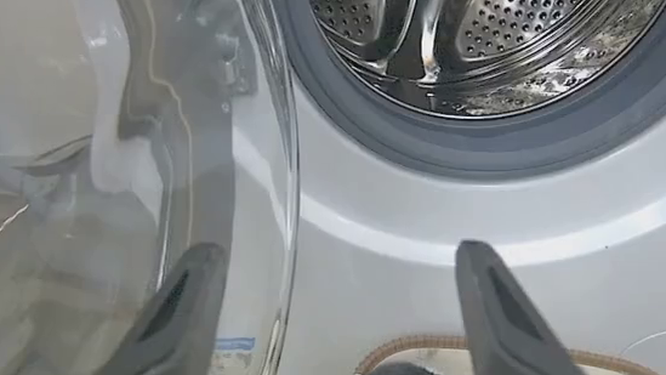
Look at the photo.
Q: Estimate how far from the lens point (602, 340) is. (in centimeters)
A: 56.5 centimeters
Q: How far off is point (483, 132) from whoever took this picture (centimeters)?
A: 48.2 centimeters
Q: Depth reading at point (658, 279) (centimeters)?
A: 51.8 centimeters
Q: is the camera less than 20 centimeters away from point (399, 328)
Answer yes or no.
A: no
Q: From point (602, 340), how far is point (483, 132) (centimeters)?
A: 25.5 centimeters
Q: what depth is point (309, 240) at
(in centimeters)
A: 51.8 centimeters
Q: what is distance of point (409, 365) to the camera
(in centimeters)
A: 52.3 centimeters
